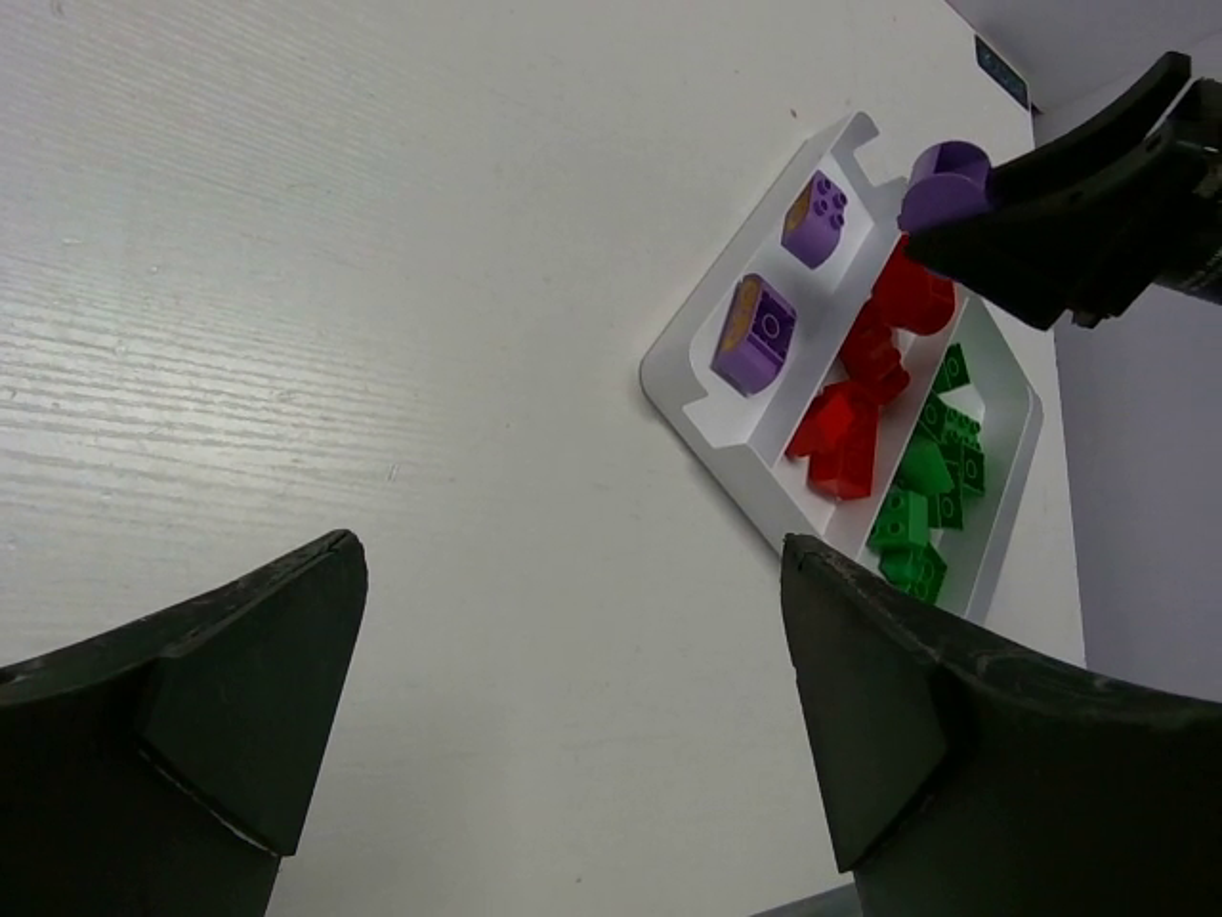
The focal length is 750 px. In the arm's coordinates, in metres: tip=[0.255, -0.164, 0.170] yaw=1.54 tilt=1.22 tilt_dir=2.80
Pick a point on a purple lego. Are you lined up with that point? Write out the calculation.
Purple lego: at (753, 348)
Spot straight below the gripper: (306, 586)
Gap right in the picture ≈ 0.212 m
Gap up in the picture ≈ 0.133 m
Picture right, in the arm's axes = (cos(yaw), sin(yaw)) = (cos(1.54), sin(1.54)) = (0.031, 1.000)
Picture up, in the arm's axes = (-sin(yaw), cos(yaw)) = (-1.000, 0.031)
Move = gap right * picture right + gap up * picture up = 0.212 * (0.031, 1.000) + 0.133 * (-1.000, 0.031) = (-0.126, 0.216) m
Target = tip + move = (0.255, -0.164) + (-0.126, 0.216) = (0.129, 0.052) m
Distance to move = sqrt((-0.126)^2 + 0.216^2) = 0.250 m
Lined up (within 0.02 m)? 0.250 >= 0.02, so no
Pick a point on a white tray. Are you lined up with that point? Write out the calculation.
White tray: at (680, 383)
Spot straight below the gripper: (306, 586)
Gap right in the picture ≈ 0.155 m
Gap up in the picture ≈ 0.100 m
Picture right, in the arm's axes = (cos(yaw), sin(yaw)) = (cos(1.54), sin(1.54)) = (0.031, 1.000)
Picture up, in the arm's axes = (-sin(yaw), cos(yaw)) = (-1.000, 0.031)
Move = gap right * picture right + gap up * picture up = 0.155 * (0.031, 1.000) + 0.100 * (-1.000, 0.031) = (-0.095, 0.158) m
Target = tip + move = (0.255, -0.164) + (-0.095, 0.158) = (0.160, -0.006) m
Distance to move = sqrt((-0.095)^2 + 0.158^2) = 0.184 m
Lined up (within 0.02 m)? 0.184 >= 0.02, so no
